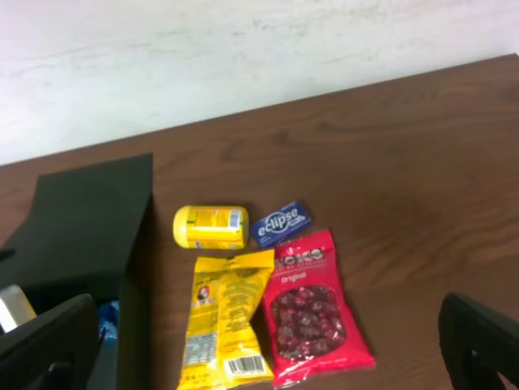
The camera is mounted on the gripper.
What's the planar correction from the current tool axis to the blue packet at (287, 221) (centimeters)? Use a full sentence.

The in-plane displacement from the gripper axis to the blue packet at (287, 221) amounts to 2.9 cm to the right and 16.0 cm down.

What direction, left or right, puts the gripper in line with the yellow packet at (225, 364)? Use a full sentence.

Horizontally, the yellow packet at (225, 364) is offset from the gripper to the left.

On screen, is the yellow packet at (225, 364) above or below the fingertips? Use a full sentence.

The yellow packet at (225, 364) appears below the fingertips in the image.

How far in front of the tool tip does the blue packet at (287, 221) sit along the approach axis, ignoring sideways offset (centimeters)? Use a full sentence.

In the gripper's forward direction, the gap from the tips to the blue packet at (287, 221) measures 34.3 cm.

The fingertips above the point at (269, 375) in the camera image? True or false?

True.

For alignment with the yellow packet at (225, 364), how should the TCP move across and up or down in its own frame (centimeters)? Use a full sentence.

The sideways and vertical offset from the gripper's axis to the yellow packet at (225, 364) is 4.2 cm to the left and 24.5 cm down.

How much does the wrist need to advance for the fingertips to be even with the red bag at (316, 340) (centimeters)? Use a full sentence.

The along-axis distance from the fingertips to the red bag at (316, 340) works out to 21.1 cm.

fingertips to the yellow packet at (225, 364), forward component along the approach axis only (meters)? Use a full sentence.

Moving straight along its axis, the tool tip reaches the level of the yellow packet at (225, 364) after 0.187 m.

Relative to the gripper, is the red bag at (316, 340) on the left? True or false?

False

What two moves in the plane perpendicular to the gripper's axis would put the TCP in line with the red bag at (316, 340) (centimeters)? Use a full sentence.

To center the red bag at (316, 340) on the tool axis, the gripper moves 5.6 cm to the right and 23.5 cm down.

